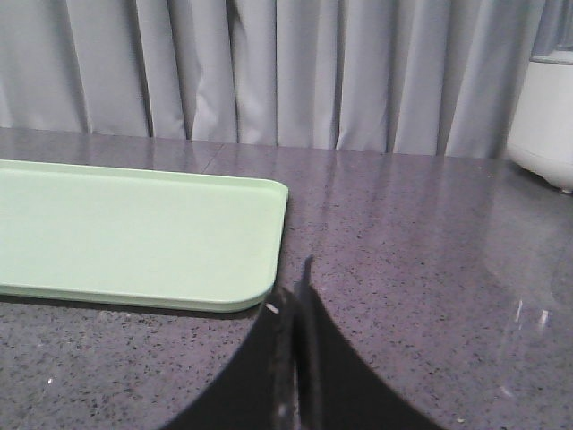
axial distance tip to the tray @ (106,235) (centimetres):
25.2
the tray L-R distance from jaws (centimetres):
left by 15.9
